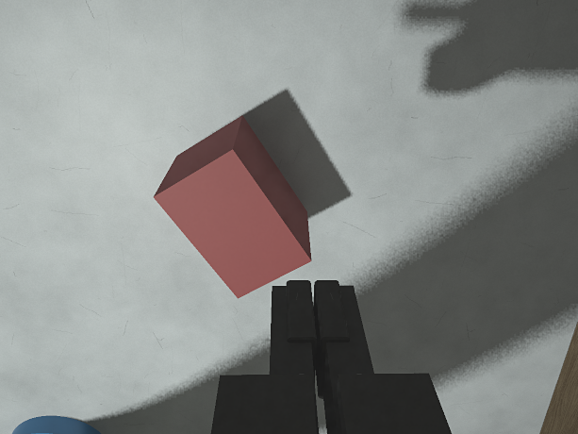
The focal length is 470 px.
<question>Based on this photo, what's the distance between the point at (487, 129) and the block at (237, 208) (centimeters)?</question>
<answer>About 16.3 centimeters.</answer>
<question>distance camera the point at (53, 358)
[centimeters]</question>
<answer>About 37.5 centimeters.</answer>
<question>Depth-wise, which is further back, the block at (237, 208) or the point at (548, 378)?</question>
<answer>The point at (548, 378).</answer>
